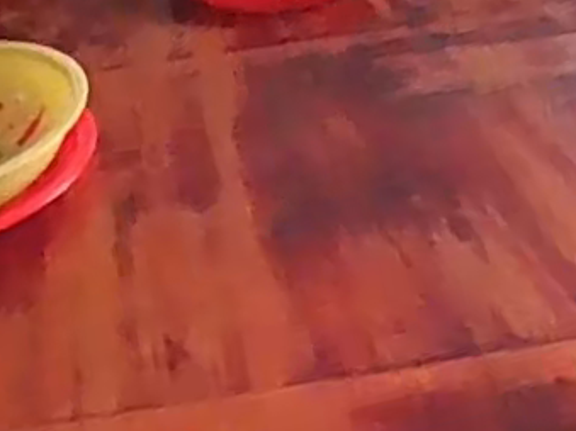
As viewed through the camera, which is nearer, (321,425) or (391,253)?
(321,425)

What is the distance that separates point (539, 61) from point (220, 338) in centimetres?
41.8

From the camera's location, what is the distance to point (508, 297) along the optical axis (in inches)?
27.59

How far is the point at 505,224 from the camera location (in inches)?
30.34

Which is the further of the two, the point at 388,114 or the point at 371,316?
the point at 388,114

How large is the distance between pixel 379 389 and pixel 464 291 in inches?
4.43

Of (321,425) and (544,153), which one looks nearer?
(321,425)

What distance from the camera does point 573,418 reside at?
63.1cm

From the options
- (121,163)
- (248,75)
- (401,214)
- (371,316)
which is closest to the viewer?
(371,316)

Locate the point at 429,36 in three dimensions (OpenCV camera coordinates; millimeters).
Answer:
(134, -171, 1022)

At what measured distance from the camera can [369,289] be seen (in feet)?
2.38

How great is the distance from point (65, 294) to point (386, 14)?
0.47m

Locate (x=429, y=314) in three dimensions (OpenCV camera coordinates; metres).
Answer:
(0.091, 0.064, 0.699)

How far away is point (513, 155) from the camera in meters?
0.84

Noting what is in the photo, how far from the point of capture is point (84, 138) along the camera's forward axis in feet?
2.91

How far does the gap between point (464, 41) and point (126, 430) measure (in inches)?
20.71

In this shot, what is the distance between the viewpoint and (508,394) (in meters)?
0.64

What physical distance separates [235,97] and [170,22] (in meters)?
0.18

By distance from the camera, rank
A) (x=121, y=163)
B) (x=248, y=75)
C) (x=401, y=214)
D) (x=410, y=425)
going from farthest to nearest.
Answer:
(x=248, y=75), (x=121, y=163), (x=401, y=214), (x=410, y=425)

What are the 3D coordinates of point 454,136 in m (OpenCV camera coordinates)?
(0.134, -0.064, 0.867)

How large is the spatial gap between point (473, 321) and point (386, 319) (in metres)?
0.06

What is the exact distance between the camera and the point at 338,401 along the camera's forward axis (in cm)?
63.2

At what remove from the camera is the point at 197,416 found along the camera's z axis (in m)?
0.65
